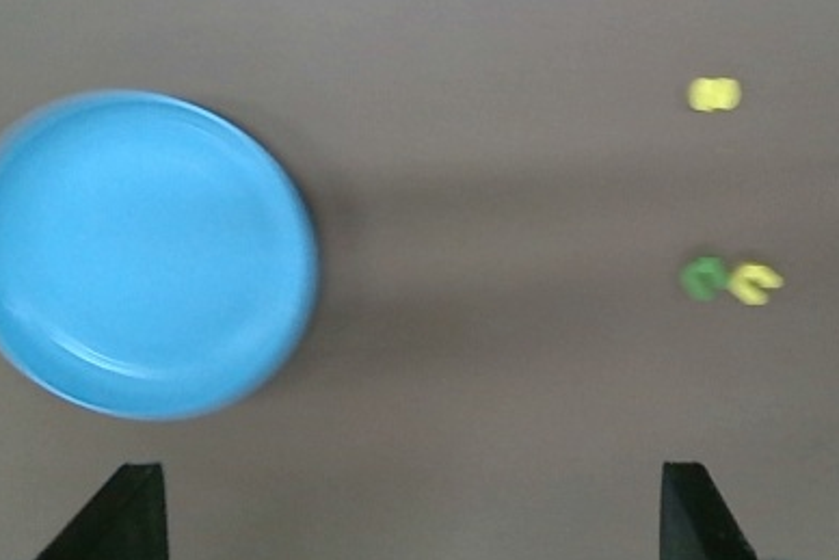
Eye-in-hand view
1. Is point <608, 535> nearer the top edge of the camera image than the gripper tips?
No
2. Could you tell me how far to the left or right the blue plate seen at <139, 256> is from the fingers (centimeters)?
19.0 left
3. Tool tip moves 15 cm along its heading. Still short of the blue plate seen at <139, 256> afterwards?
Yes
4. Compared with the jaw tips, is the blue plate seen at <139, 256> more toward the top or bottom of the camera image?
Top
